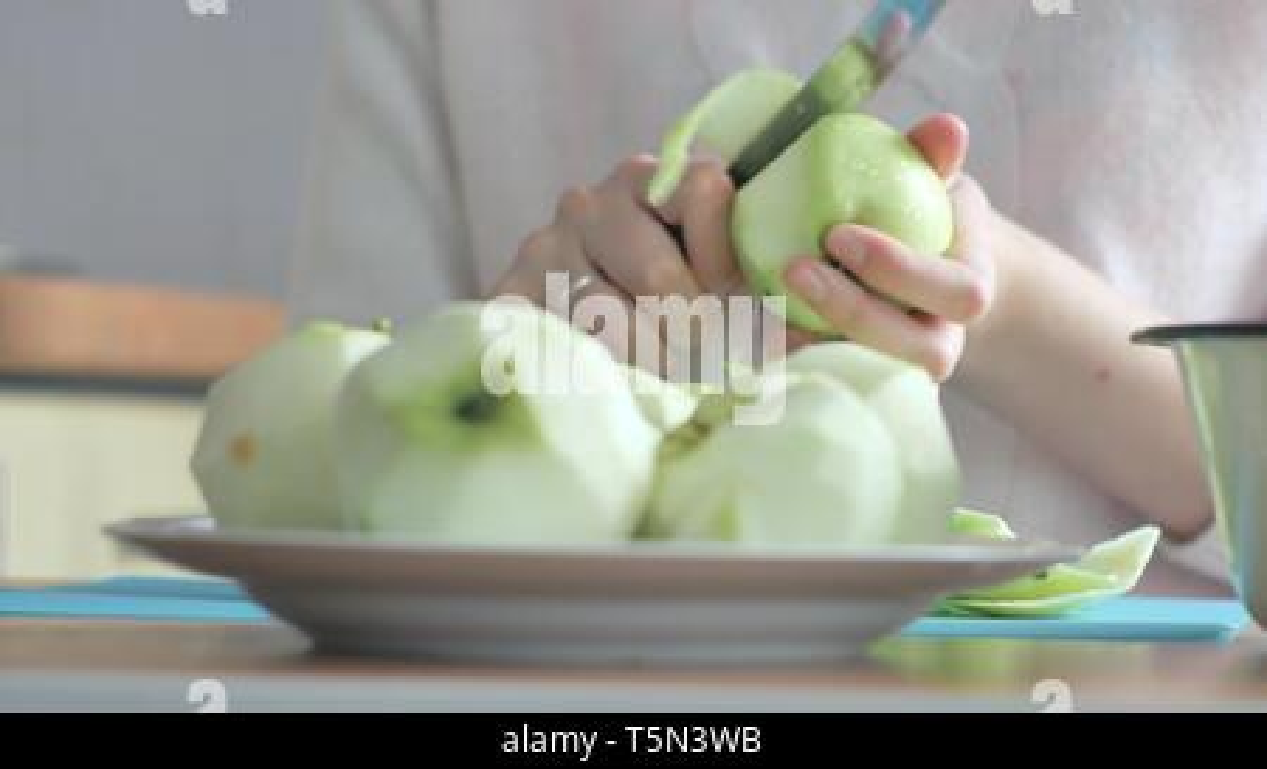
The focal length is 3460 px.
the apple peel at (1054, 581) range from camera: 40.8 inches
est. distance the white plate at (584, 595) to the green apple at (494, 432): 1.7 inches
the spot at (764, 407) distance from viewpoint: 33.1 inches
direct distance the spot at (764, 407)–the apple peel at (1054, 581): 8.7 inches
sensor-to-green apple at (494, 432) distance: 32.1 inches
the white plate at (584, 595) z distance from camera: 31.8 inches
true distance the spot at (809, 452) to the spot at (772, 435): 0.4 inches
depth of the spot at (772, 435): 32.6 inches
